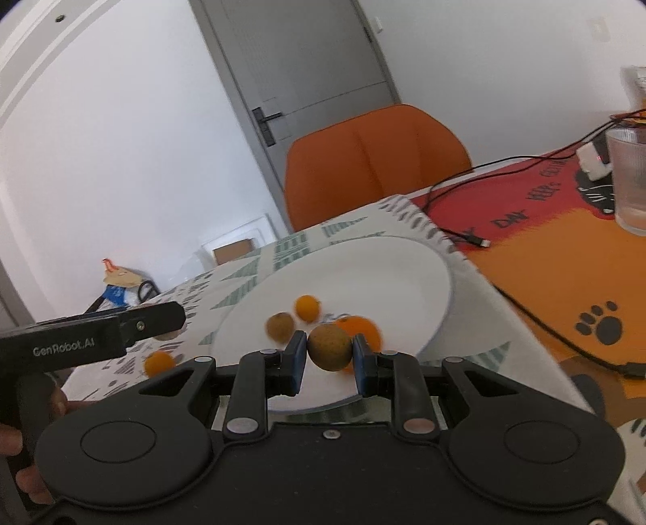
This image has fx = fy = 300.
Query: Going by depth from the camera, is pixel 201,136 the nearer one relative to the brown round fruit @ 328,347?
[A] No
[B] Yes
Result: A
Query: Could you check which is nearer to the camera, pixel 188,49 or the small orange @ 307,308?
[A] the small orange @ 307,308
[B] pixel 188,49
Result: A
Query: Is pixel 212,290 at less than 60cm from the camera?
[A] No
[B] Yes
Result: B
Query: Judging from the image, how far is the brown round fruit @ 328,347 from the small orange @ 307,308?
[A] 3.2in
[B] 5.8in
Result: B
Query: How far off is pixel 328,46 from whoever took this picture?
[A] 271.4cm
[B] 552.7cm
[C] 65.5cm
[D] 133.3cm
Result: D
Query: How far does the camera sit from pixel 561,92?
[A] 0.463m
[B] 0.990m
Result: A
